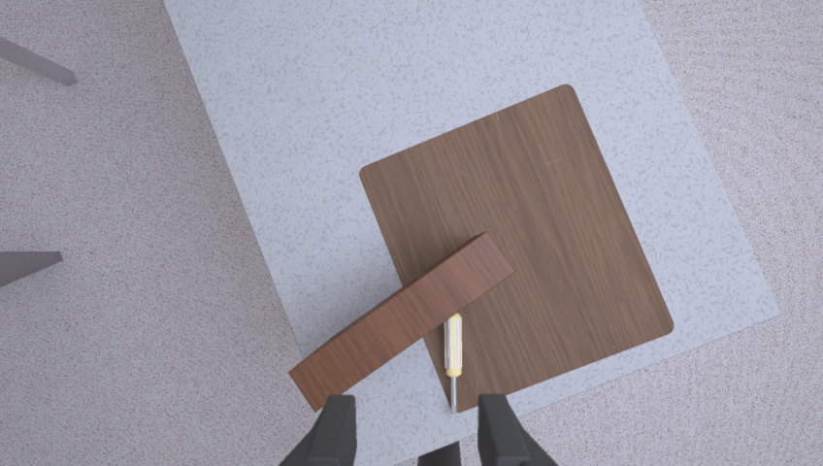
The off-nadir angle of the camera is 4 deg.
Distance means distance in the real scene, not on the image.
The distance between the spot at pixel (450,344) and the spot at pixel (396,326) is 16 centimeters.
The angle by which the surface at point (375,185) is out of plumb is 90 deg.
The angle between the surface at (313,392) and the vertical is 90 deg.
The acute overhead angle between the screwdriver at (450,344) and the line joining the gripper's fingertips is 90 deg.
